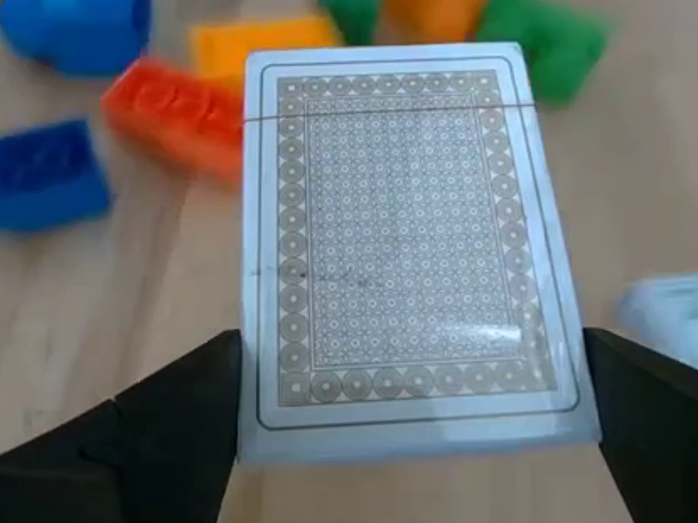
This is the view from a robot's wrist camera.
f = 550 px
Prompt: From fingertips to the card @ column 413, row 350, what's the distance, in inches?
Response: 0.4 inches.

